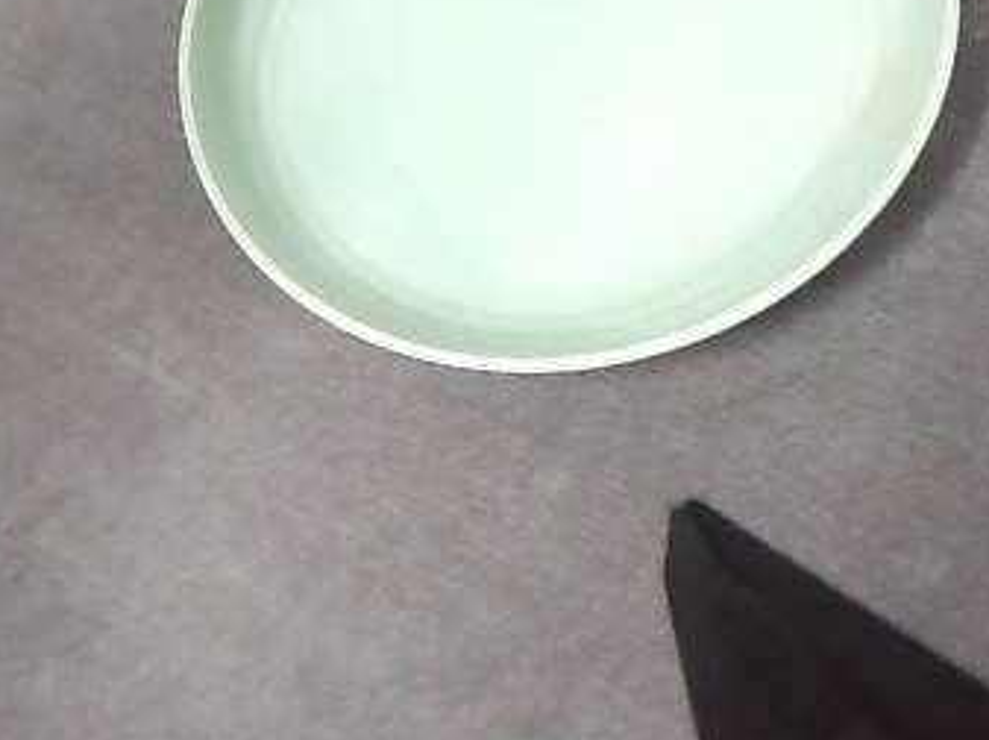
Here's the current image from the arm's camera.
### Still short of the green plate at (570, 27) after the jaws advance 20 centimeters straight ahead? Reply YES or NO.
YES

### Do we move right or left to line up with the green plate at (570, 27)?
Hmm, right.

